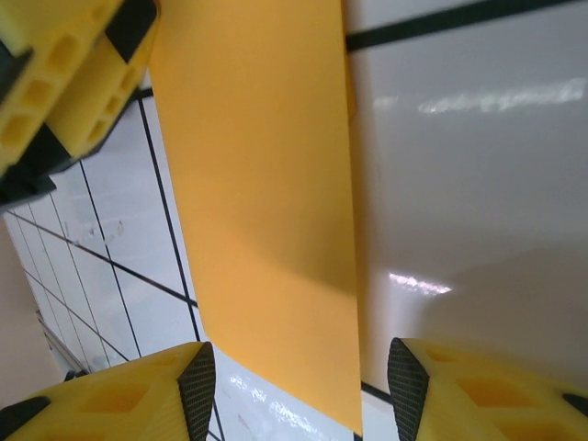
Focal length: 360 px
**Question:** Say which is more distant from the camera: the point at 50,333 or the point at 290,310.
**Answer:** The point at 50,333 lies farther out.

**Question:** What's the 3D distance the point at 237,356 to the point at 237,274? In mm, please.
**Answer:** 48 mm

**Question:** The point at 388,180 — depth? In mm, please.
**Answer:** The camera is 88 mm from the point at 388,180.

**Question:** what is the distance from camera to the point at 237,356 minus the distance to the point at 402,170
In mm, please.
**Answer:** The point at 237,356 is 85 mm farther back.

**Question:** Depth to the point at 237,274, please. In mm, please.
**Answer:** It's about 145 mm away.

